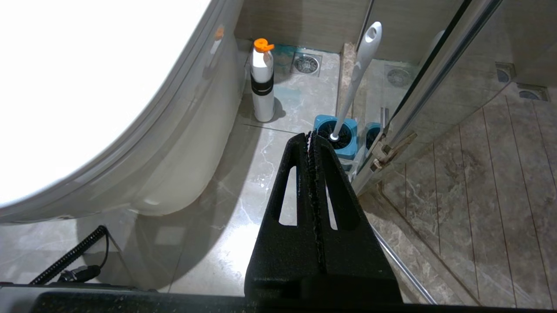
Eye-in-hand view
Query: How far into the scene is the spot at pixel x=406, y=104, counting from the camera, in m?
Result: 0.322 metres
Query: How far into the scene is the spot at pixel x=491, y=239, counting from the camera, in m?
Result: 0.601 metres
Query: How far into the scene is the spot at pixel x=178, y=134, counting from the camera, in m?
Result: 0.420 metres
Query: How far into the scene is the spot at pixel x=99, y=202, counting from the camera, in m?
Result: 0.342 metres
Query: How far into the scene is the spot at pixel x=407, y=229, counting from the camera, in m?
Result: 0.596 metres
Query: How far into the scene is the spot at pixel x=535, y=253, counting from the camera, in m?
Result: 0.590 metres
